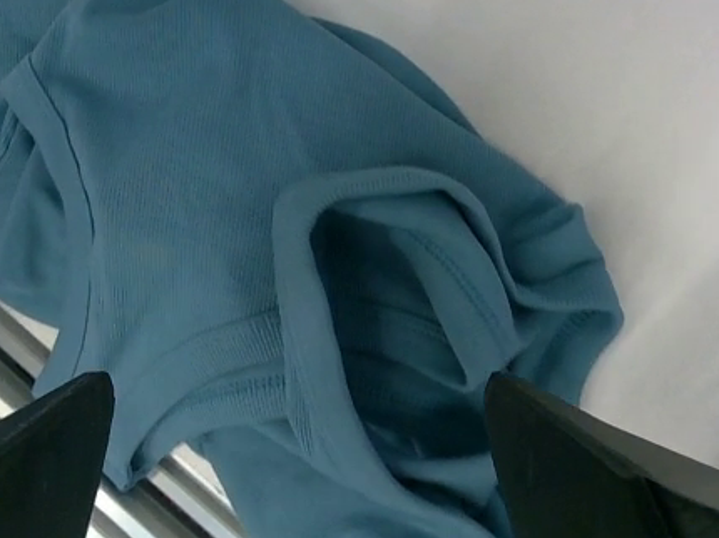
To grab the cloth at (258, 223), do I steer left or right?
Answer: Left.
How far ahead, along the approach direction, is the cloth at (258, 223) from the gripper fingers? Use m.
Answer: 0.100 metres.
